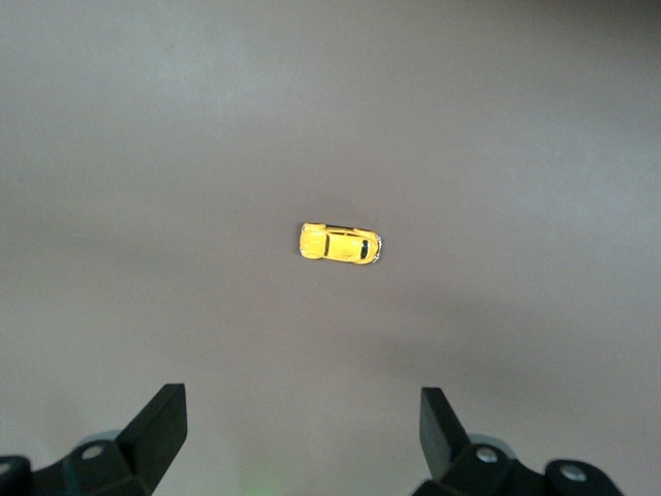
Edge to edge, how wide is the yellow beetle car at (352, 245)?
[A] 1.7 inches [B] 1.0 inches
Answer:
A
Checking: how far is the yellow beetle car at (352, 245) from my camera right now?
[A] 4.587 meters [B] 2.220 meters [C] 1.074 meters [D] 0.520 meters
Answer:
D
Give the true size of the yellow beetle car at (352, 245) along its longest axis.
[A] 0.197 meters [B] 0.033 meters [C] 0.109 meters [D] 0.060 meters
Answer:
C
